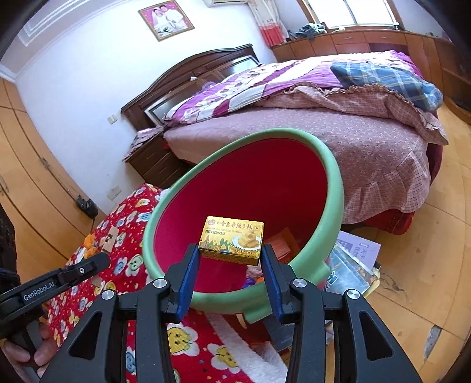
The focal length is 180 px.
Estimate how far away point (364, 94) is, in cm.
31.5
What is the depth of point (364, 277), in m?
0.26
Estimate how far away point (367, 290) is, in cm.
23.9
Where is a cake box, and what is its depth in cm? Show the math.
Pixel: (232, 240)
Opposite edges: (200, 236), (261, 244)
Span in pixels = sqrt((261 - 200)^2 + (244 - 236)^2) = 62 px
Physical span ≈ 4.0 cm
Depth = focal length * physical span / span in pixels = 180 * 4.0 / 62 = 11.6 cm
